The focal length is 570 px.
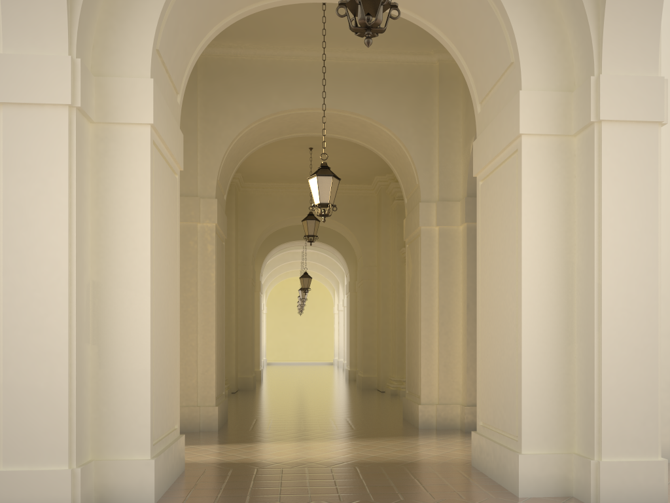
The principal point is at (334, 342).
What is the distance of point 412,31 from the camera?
368 inches

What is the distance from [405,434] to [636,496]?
4.49 metres

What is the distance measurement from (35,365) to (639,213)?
5.62 m

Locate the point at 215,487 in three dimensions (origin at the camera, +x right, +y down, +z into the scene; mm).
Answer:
(-1251, 1513, 6003)

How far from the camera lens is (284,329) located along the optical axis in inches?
1773

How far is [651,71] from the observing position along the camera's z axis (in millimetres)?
5347

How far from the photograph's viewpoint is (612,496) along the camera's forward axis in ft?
17.3

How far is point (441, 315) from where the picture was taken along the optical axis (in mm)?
10082

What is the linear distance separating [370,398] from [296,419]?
4.62 m

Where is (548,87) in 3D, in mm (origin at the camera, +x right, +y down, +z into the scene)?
(2121, -2534, 5688)

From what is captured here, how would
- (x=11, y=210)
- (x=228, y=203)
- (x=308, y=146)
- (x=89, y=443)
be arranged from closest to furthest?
(x=11, y=210), (x=89, y=443), (x=308, y=146), (x=228, y=203)

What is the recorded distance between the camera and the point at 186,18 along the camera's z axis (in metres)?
6.01

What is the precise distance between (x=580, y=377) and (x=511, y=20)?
3582mm

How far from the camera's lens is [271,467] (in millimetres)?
6948

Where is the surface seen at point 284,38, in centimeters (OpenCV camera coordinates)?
(-85, -508, 956)

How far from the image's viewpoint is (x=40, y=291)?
495cm

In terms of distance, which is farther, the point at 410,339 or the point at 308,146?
the point at 308,146

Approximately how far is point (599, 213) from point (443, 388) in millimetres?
5176

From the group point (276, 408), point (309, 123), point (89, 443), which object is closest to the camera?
point (89, 443)

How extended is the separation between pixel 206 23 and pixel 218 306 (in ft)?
16.1

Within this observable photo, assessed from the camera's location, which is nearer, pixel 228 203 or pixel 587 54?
pixel 587 54

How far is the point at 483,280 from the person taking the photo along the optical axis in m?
6.80

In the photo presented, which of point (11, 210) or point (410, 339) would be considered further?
point (410, 339)
